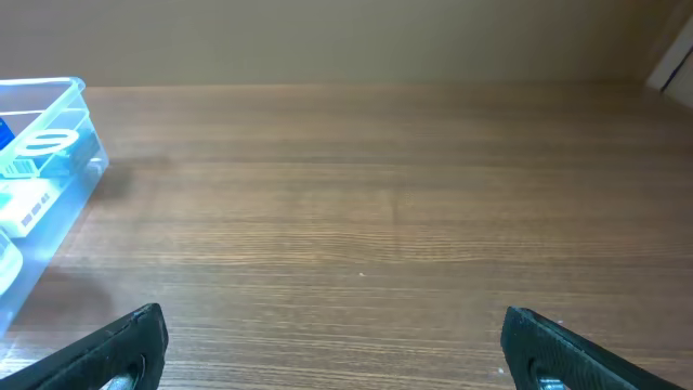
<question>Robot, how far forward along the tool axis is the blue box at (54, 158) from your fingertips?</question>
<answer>8.8 in</answer>
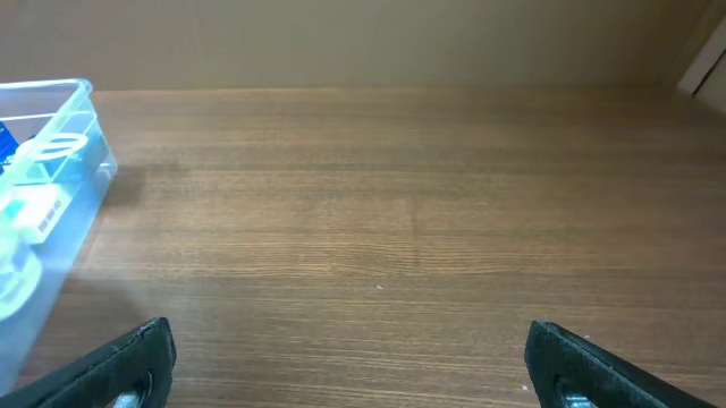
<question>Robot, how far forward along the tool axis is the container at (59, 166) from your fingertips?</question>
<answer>9.1 in</answer>
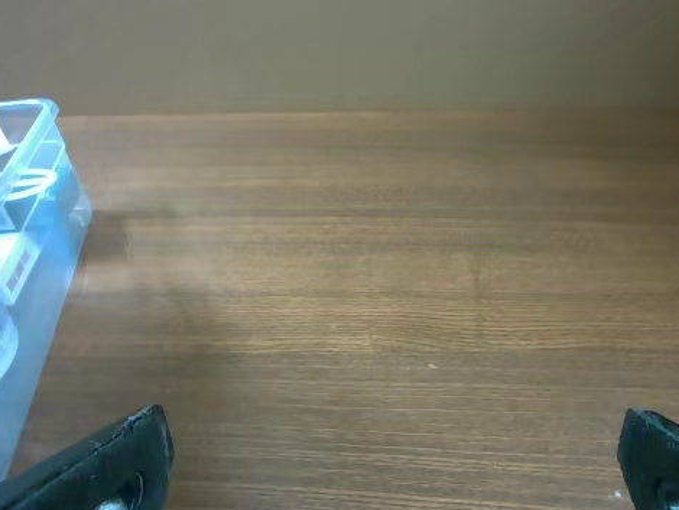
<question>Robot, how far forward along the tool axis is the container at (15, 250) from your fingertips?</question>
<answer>7.7 in</answer>
